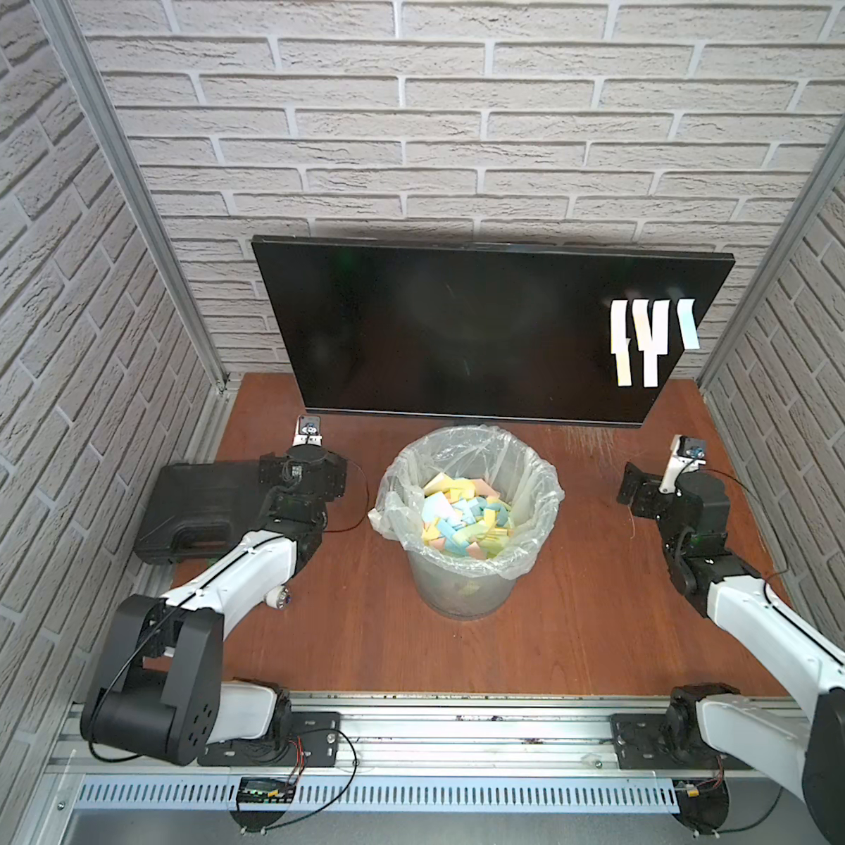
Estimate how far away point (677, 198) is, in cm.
92.3
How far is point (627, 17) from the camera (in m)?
0.719
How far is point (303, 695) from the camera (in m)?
0.818
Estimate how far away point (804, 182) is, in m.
0.895
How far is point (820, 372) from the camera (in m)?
0.899
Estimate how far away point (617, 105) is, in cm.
80.9
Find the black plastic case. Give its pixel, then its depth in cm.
(192, 504), 93.2 cm
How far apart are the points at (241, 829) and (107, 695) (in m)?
0.398
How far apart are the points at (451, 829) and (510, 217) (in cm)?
97.9
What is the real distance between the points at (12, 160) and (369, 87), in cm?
49.2
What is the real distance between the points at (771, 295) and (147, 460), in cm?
127.5
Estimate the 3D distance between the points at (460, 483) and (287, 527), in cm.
31.1
